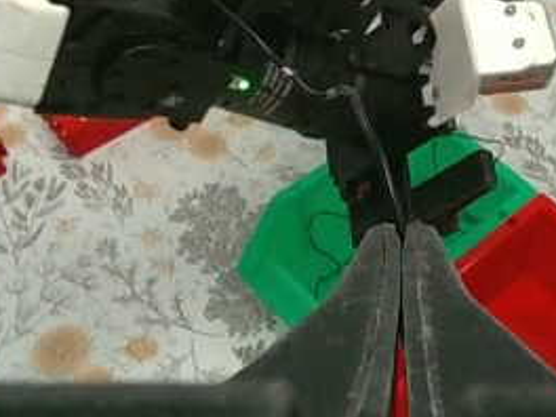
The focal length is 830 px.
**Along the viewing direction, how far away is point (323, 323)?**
3.9 inches.

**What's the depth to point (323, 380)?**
3.2 inches.

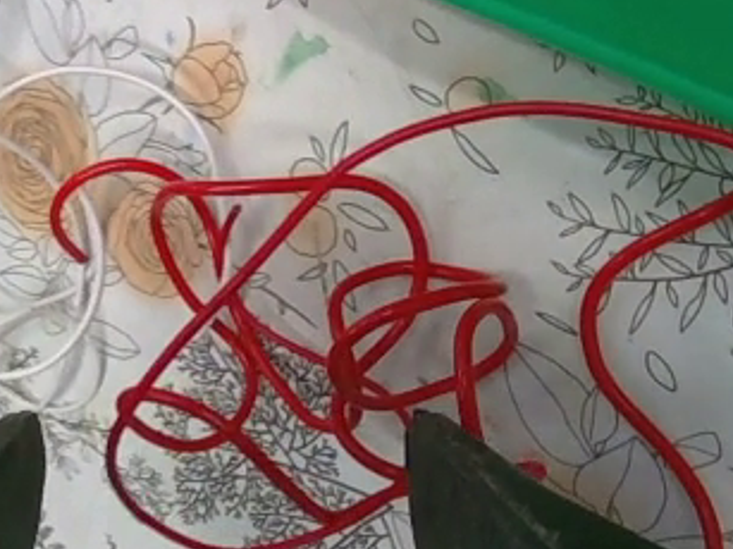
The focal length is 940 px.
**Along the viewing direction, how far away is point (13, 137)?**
9.0 inches.

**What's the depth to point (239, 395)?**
8.2 inches.

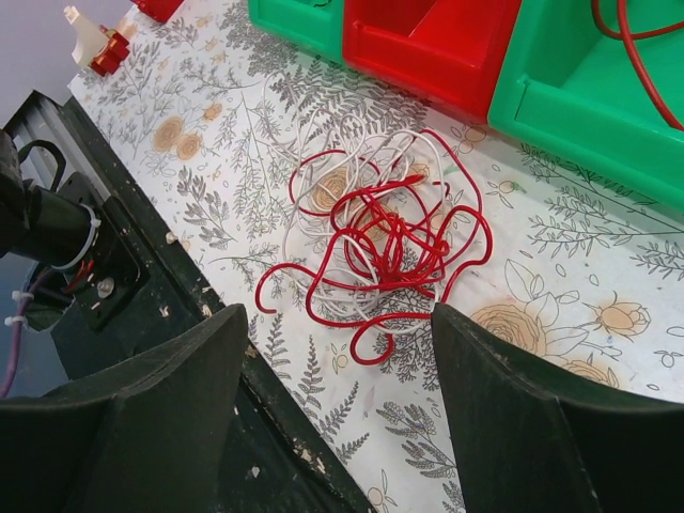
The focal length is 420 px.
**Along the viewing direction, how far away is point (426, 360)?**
9.0 inches.

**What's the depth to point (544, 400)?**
2.7 inches.

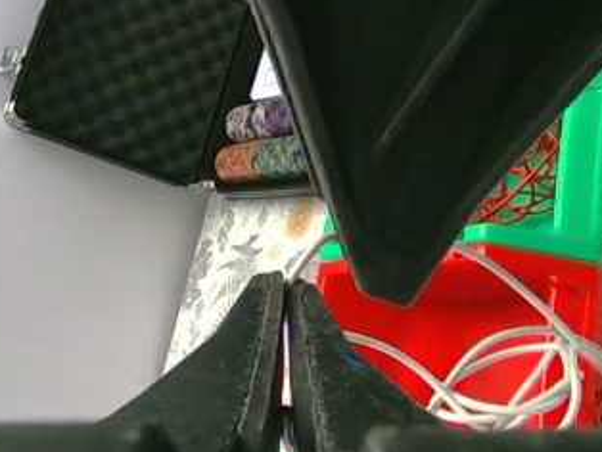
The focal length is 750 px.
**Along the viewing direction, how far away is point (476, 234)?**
16.3 inches.

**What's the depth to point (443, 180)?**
5.6 inches.

